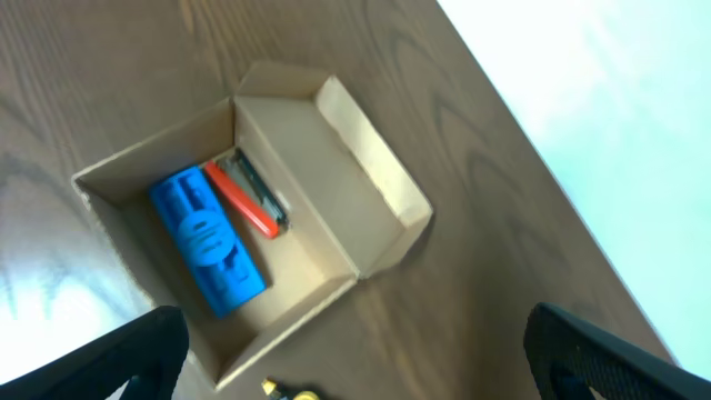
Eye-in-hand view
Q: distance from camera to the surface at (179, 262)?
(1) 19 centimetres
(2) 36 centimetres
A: 2
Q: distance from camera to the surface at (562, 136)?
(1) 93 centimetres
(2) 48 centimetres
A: 2
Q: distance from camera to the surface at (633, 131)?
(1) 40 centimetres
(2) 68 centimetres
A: 1
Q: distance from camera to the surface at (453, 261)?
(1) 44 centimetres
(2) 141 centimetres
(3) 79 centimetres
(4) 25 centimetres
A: 1
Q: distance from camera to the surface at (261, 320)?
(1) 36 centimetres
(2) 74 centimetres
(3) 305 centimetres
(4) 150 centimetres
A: 1
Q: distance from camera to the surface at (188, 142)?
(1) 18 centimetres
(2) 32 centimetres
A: 2
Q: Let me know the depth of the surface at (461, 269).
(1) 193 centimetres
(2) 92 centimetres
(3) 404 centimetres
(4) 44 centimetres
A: 4
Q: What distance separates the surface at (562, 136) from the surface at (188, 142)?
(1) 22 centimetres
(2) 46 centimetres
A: 2
